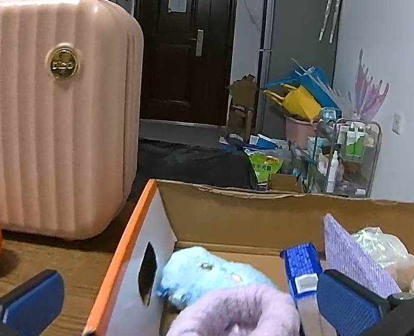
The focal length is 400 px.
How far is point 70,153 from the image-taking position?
1.088 feet

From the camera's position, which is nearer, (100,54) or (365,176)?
(100,54)

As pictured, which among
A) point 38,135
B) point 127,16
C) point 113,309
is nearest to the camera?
point 113,309

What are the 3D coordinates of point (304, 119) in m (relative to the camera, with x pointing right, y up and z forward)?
(0.618, 0.309, 2.450)

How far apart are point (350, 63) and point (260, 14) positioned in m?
2.19

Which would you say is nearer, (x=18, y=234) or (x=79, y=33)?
(x=79, y=33)

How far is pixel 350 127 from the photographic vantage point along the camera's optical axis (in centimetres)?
181.0

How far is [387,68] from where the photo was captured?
181.1 centimetres

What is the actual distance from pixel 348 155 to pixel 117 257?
1.75 meters

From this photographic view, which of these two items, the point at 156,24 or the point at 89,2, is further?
the point at 156,24

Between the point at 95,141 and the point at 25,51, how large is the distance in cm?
10.2

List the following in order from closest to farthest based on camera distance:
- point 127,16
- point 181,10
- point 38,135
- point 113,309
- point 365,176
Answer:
point 113,309
point 38,135
point 127,16
point 365,176
point 181,10

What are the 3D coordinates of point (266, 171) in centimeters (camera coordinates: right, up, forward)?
(37.8, -2.0, 253.8)

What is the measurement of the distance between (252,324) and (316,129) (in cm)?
211.2

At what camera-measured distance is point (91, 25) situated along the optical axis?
301 millimetres

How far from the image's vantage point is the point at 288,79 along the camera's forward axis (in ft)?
8.55

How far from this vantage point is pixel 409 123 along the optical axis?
154.1cm

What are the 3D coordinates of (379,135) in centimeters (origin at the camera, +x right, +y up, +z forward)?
(86.2, 16.4, 185.1)

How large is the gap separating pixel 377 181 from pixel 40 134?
70.81 inches

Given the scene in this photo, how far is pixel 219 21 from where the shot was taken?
4.35 m

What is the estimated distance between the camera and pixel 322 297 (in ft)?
0.42

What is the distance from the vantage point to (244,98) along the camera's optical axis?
3.95 metres

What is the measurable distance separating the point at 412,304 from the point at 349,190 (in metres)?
1.99
